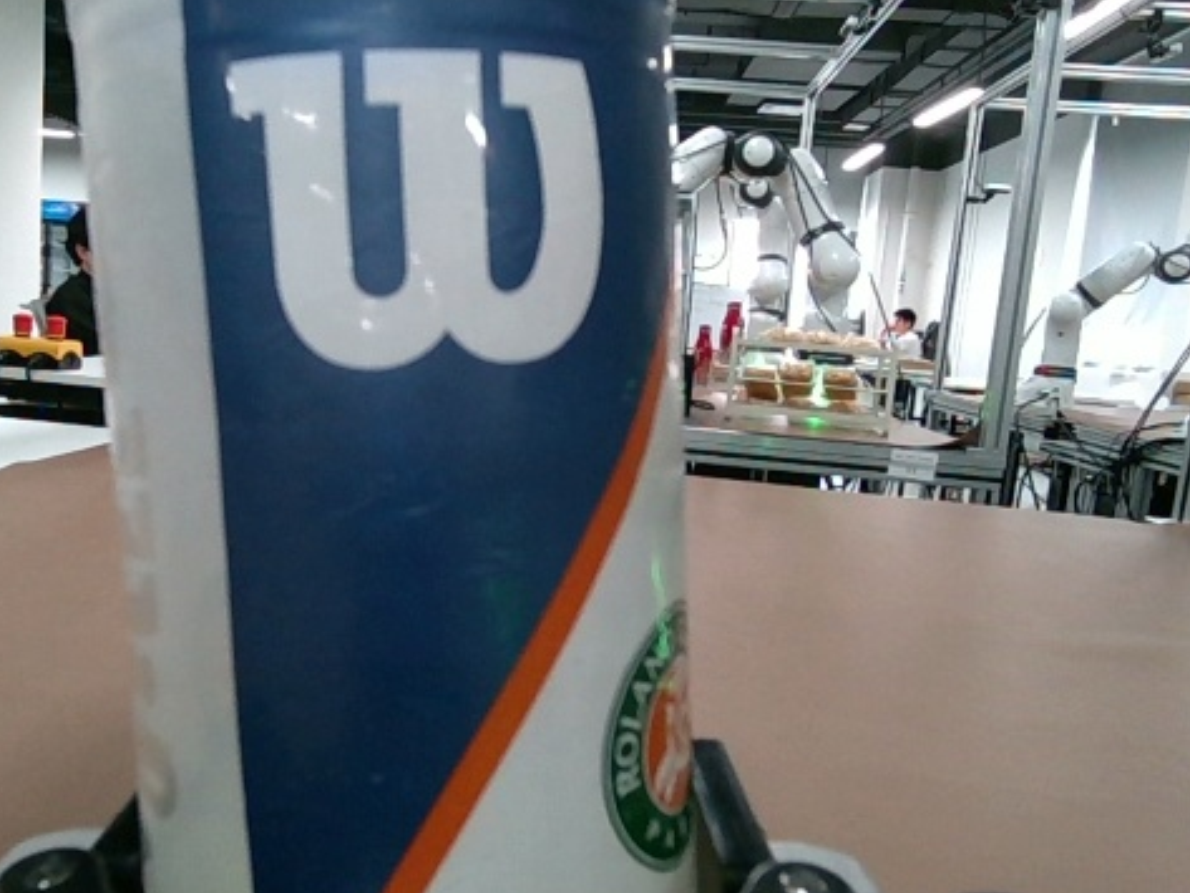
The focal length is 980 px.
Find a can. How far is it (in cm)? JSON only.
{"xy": [373, 66], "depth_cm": 8.1}
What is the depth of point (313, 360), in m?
0.084
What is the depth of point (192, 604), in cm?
9.1
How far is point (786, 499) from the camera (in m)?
1.037
